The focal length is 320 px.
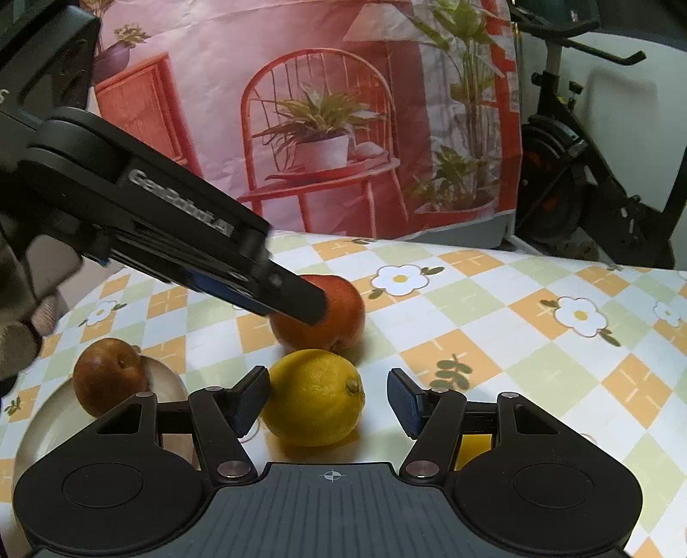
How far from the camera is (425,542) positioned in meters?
0.04

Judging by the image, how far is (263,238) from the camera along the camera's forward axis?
0.10m

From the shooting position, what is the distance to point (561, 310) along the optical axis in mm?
227

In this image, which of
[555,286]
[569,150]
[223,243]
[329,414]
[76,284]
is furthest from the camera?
[76,284]

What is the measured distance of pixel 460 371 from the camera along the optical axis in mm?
206

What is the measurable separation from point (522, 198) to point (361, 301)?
1.17 metres

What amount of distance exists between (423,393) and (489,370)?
0.13 meters

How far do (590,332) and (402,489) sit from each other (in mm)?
252

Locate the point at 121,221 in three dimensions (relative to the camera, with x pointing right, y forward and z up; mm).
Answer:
(-58, 74, 22)

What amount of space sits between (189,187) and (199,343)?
0.762 feet

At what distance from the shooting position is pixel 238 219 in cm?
8.9

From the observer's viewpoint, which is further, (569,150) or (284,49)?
(569,150)

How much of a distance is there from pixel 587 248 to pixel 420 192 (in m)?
0.74

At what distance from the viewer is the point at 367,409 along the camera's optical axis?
0.649 feet

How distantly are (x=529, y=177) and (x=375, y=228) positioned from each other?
2.191ft

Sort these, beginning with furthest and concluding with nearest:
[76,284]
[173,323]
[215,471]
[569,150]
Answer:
[76,284] → [569,150] → [173,323] → [215,471]

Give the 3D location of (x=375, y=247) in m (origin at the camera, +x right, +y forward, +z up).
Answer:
(0.055, 0.374, 0.063)

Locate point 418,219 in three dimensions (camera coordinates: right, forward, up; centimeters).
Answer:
(28.0, 95.7, 25.3)

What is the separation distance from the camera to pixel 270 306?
130mm

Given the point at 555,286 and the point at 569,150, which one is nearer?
the point at 555,286

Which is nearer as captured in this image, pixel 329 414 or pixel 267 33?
pixel 329 414

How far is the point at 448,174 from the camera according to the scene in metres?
0.90

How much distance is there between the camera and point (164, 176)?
0.07m
